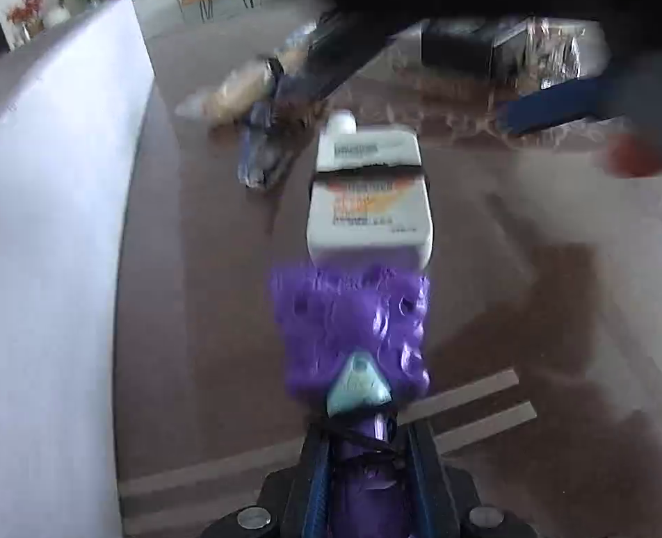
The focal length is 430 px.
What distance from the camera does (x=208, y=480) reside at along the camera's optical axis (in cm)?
12.0

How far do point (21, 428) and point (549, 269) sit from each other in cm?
18.8

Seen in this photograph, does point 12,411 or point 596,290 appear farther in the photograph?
point 596,290

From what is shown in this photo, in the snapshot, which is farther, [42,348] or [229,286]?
[229,286]

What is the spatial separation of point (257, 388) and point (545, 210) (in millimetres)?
150

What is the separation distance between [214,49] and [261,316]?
14.80 inches

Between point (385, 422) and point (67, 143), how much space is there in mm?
163

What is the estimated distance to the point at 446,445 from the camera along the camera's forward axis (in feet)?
0.390

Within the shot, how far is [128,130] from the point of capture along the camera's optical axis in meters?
0.249

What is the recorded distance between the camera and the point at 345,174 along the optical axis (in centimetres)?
15.8

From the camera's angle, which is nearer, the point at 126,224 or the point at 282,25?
the point at 126,224

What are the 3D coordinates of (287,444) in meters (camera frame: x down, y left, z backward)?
(0.054, 0.014, -0.125)

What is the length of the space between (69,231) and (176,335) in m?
0.060

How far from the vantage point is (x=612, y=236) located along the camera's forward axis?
16.8cm

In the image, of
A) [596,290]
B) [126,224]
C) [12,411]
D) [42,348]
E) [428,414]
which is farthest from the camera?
[126,224]

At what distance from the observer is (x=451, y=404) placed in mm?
127

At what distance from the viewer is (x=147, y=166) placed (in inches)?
9.95

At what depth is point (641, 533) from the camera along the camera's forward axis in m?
0.087

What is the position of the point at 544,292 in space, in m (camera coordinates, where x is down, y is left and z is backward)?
(0.007, -0.083, -0.152)

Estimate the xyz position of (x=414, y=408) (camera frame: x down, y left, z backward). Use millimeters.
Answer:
(44, -26, -128)

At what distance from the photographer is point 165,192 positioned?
0.228 m

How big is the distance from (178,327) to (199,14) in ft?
9.371

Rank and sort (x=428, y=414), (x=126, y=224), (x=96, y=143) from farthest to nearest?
(x=126, y=224)
(x=96, y=143)
(x=428, y=414)
